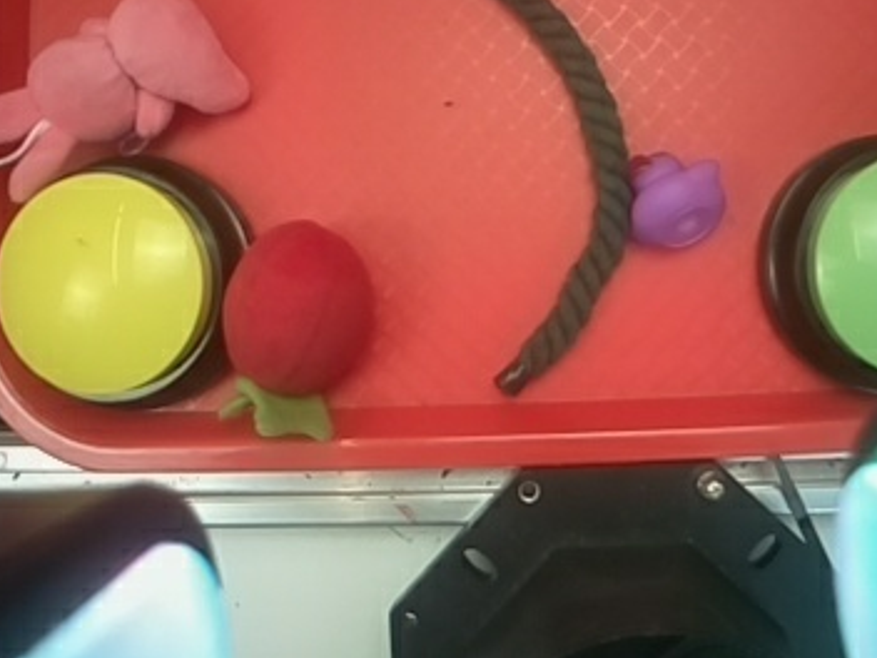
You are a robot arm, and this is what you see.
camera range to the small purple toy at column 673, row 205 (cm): 26.0
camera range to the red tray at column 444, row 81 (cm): 27.8
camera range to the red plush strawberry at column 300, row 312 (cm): 24.1
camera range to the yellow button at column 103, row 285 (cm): 24.5
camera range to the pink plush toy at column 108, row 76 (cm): 25.0
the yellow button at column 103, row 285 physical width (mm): 70
